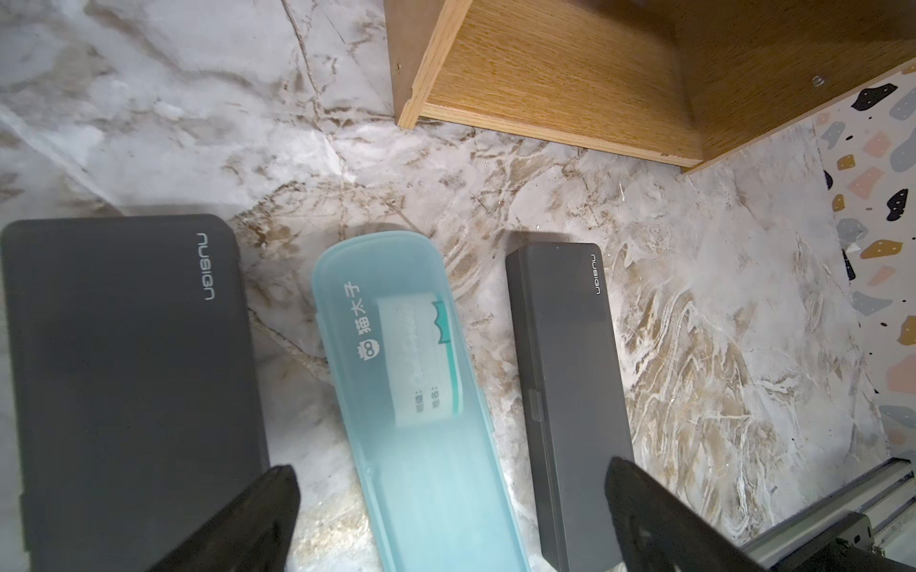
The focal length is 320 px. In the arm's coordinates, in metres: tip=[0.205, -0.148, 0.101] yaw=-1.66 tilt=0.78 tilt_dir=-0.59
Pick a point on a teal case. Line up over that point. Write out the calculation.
Teal case: at (418, 422)
Going straight down, the gripper lands at: (389, 434)
Gap right in the image: about 0.015 m
Gap up in the image: about 0.004 m
Image right, in the arm's axes = (cos(yaw), sin(yaw)) = (cos(-1.66), sin(-1.66)) = (-0.089, -0.996)
Image up, in the arm's axes = (-sin(yaw), cos(yaw)) = (0.996, -0.089)
Move = gap right * image right + gap up * image up = 0.015 * (-0.089, -0.996) + 0.004 * (0.996, -0.089) = (0.003, -0.015) m
New position = tip + move = (0.205, -0.148) + (0.003, -0.015) = (0.208, -0.163) m
Length of the move = sqrt(0.003^2 + (-0.015)^2) = 0.015 m
Lined up before moving (within 0.02 m)? 0.015 < 0.02, so yes
